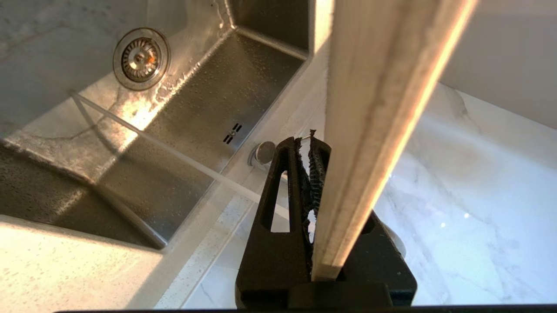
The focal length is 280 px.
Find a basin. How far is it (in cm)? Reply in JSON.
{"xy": [92, 181], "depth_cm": 52.4}
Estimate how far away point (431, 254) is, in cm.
53.8
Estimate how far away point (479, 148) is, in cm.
61.3
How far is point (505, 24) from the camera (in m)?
0.515
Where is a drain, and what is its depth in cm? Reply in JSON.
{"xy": [142, 53], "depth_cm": 50.4}
